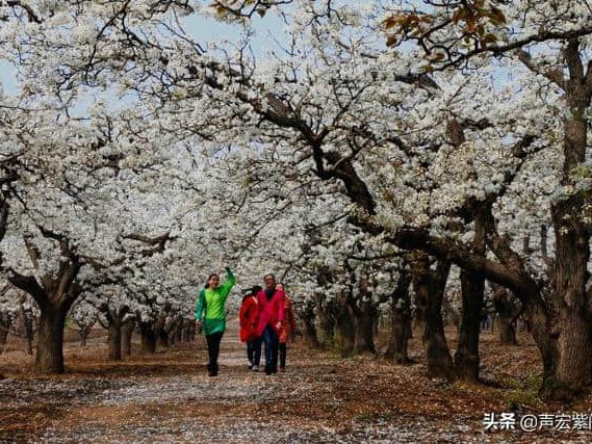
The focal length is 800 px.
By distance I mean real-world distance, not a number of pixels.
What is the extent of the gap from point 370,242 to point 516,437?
540 cm

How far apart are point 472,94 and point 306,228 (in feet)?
28.3

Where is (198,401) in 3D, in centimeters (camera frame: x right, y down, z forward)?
(-171, 315, 1388)

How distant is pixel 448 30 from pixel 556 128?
283 cm

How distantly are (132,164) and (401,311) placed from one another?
46.8 feet

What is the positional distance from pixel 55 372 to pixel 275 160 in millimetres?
12364

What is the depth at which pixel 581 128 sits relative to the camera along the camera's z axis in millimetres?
13279

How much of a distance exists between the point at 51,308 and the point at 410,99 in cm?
1361

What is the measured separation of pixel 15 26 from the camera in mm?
12236

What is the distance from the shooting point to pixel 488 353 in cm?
3179

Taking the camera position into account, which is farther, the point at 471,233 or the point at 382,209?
the point at 471,233

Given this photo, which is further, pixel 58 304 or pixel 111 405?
pixel 58 304

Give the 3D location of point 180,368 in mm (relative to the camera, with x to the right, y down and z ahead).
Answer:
(-3932, 4995, 27031)

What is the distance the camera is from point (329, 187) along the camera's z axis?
1726 cm

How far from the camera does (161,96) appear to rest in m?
13.1

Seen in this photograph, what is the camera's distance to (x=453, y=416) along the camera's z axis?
11968mm

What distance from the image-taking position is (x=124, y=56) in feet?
41.1

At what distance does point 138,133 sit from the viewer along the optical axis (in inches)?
597

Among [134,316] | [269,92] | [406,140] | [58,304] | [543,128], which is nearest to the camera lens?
[269,92]

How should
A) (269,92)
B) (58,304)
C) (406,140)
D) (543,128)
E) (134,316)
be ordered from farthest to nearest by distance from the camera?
(134,316) > (58,304) > (406,140) > (543,128) > (269,92)

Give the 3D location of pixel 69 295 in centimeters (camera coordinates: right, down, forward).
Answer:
(-706, 230, 2466)

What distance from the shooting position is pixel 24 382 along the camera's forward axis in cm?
2048

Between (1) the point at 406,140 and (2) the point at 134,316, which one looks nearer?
(1) the point at 406,140
